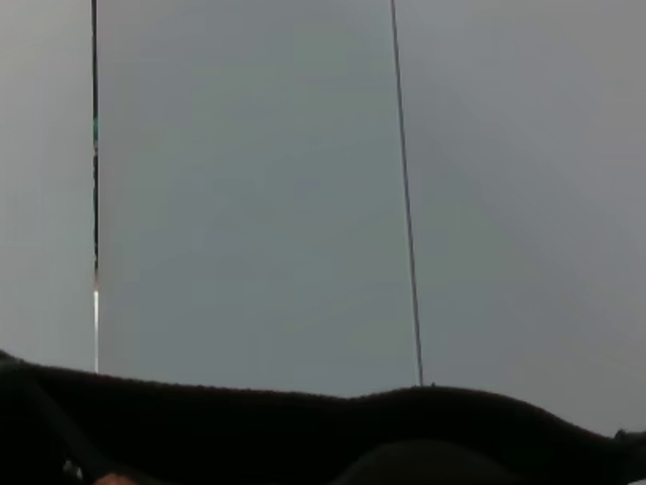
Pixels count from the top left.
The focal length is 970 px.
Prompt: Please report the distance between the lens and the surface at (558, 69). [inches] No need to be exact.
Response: 23 inches.

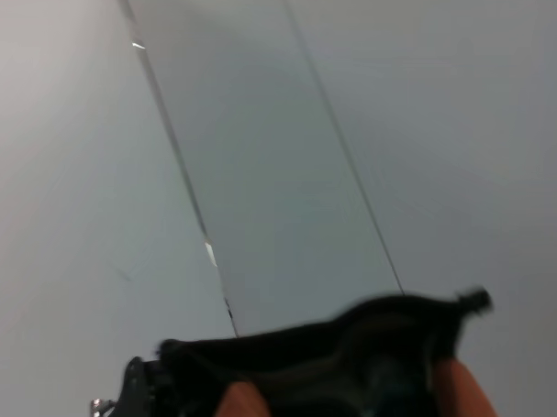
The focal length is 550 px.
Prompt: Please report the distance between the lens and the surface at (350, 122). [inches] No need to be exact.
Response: 27 inches.

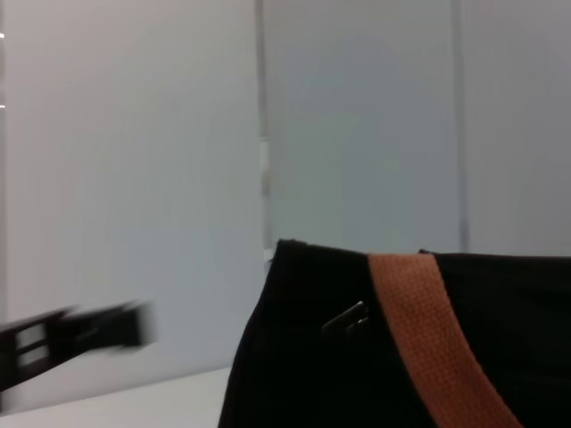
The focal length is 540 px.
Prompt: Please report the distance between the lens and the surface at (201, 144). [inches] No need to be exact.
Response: 34 inches.

